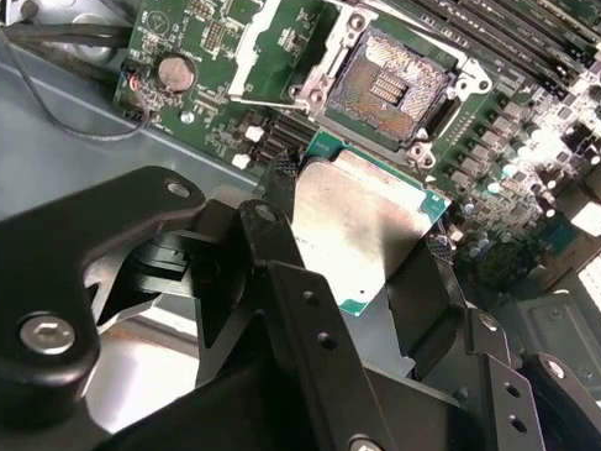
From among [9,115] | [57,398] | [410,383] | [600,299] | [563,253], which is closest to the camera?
[57,398]

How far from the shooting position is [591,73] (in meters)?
0.261

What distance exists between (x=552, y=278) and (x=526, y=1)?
17.6 centimetres

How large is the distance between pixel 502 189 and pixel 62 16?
292 millimetres

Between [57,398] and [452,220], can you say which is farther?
[452,220]

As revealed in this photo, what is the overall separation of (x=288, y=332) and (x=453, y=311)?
0.062 metres

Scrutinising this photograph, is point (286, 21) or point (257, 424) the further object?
point (286, 21)

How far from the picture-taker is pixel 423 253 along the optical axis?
0.145 metres

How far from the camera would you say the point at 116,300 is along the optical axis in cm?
10.3

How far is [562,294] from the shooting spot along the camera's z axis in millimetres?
302

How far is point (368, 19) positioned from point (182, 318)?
0.183 metres

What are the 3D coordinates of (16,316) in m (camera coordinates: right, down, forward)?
(-0.037, 0.012, 0.063)

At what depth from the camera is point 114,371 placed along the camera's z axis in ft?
1.400

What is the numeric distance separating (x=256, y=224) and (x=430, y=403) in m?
0.052

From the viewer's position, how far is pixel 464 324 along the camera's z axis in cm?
11.5

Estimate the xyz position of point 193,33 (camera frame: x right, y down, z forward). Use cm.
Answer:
(-6.0, -10.7, 28.0)

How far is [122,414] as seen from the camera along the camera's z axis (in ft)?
1.403

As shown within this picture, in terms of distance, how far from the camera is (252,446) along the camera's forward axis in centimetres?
6.5

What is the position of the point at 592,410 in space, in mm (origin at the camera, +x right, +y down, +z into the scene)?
(62, 39, 99)

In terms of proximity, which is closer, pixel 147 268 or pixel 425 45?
pixel 147 268

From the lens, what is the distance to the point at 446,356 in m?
0.114

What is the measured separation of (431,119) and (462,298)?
0.190 meters

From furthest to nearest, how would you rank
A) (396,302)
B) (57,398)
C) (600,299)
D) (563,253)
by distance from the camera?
1. (563,253)
2. (600,299)
3. (396,302)
4. (57,398)
